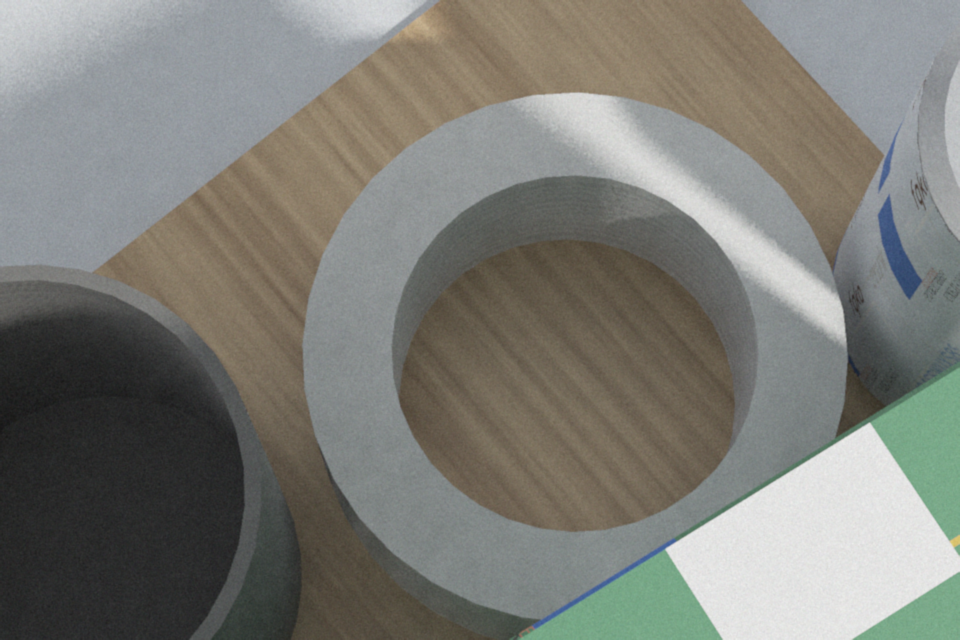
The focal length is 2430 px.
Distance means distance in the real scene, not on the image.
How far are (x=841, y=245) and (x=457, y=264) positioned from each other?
86 mm

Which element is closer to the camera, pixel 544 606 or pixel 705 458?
pixel 544 606

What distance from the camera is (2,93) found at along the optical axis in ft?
1.869

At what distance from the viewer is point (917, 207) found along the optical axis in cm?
44.9

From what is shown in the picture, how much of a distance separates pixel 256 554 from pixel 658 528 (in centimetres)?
9.3

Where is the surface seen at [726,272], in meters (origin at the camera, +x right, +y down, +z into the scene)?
(0.052, -0.010, 0.515)

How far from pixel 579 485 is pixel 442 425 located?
0.034m

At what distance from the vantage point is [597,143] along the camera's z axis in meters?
0.513

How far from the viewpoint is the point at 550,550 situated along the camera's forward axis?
1.613 feet

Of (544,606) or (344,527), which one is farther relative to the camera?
(344,527)

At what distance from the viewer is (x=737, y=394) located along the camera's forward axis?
542 millimetres

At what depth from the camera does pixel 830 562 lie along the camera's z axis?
1.132ft

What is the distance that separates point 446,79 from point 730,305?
0.301 ft

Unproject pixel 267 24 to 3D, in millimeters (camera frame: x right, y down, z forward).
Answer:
(-50, -70, 574)

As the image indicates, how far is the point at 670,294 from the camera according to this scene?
0.555m

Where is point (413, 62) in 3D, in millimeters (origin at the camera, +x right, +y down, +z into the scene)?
(-16, -60, 569)

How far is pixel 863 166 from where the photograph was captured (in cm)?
56.2

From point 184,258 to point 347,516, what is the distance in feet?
0.242

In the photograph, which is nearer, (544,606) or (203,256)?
(544,606)

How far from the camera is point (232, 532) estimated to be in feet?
1.761

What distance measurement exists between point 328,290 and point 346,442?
0.107 ft
